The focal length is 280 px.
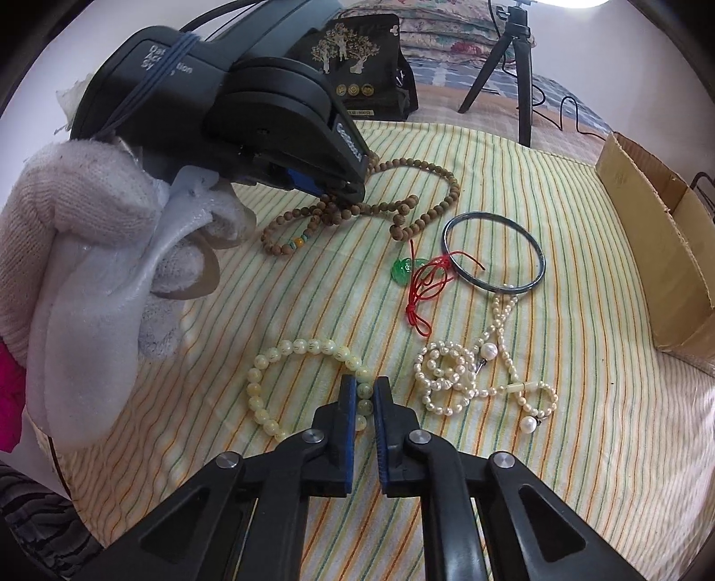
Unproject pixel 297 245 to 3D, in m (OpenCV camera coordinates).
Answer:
(-0.040, -0.042, 0.170)

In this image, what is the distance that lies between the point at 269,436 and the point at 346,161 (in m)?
0.126

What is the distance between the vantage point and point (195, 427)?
11.9cm

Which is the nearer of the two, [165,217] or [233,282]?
[165,217]

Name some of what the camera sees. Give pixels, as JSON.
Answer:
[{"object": "pearl strand", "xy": [474, 371]}, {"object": "dark blue bangle", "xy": [494, 253]}, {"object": "pale cream bead bracelet", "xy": [286, 349]}]

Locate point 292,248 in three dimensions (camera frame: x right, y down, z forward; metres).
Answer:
(-0.043, -0.040, 0.169)

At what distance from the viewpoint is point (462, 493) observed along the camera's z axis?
1.99 inches

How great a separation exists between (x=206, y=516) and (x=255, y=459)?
2.6 cm

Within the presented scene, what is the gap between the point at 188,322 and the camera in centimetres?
15.2

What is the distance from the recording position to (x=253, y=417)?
121mm

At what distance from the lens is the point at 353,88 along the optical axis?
25.3 centimetres

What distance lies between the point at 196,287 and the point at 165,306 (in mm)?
14

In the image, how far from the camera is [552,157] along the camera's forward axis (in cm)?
22.5

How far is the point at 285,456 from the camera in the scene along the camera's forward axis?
0.220ft

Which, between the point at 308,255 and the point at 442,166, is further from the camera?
the point at 442,166

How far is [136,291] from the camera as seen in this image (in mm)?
62

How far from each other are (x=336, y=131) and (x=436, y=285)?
0.090 metres

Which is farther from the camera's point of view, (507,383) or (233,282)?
(233,282)
